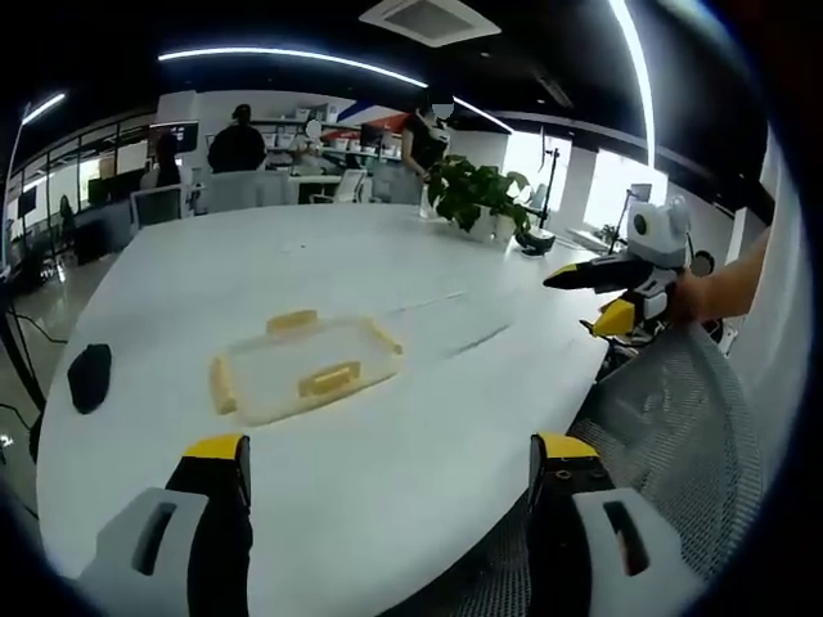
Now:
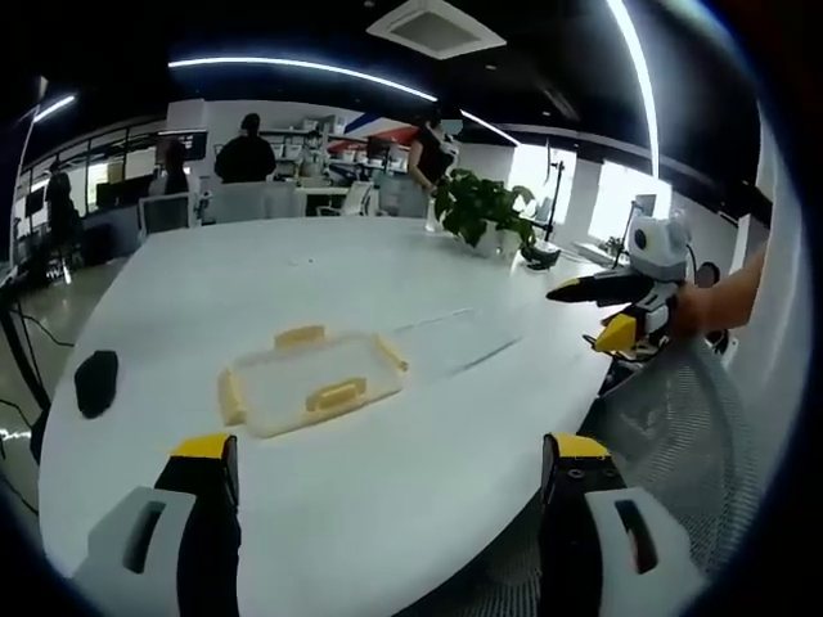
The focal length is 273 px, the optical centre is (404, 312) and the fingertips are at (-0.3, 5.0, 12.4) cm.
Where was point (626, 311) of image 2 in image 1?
[624, 297]
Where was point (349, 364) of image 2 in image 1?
[342, 348]
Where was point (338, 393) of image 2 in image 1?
[332, 378]
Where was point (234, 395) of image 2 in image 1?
[225, 382]
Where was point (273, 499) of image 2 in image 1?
[268, 488]
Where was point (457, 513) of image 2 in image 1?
[451, 502]
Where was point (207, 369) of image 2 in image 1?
[198, 357]
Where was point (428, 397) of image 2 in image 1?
[423, 381]
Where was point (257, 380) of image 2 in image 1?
[248, 366]
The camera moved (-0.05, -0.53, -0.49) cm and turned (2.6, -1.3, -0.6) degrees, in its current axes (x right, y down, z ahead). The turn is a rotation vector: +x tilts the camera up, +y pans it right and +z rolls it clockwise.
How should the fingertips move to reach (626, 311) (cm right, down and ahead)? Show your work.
In image 1: (624, 297)
Lens distortion: too large to triangulate
Depth ≈ 20.0 cm
Right of the camera ≈ 21.7 cm
Down from the camera ≈ 0.0 cm
From the fingertips = (right, down, depth) − fingertips = (21.7, 0.0, 20.0) − (-0.3, 5.0, 12.4) = (22.0, -5.0, 7.6) cm
Between the fingers? no
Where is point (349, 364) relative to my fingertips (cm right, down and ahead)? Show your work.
In image 1: (342, 348)
Lens distortion: small
Without the rotation = (342, 348) rotated by (-2.6, 1.3, 0.6) degrees = (348, 360)
Parallax in y = 360 − 364 = -4 px, too small to triangulate
Depth ≈ 30.2 cm
Right of the camera ≈ -6.3 cm
Down from the camera ≈ 5.9 cm
From the fingertips = (right, down, depth) − fingertips = (-6.3, 5.9, 30.2) − (-0.3, 5.0, 12.4) = (-6.0, 0.9, 17.8) cm
Between the fingers? no
